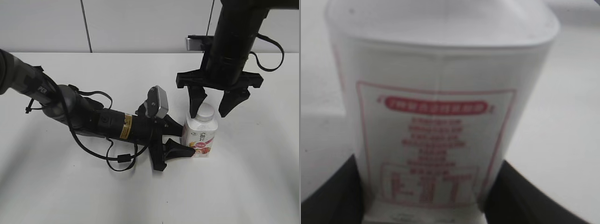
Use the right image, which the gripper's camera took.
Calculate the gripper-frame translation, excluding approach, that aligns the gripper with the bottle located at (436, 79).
right: 2mm, up: 51mm
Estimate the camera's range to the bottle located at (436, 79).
~72mm
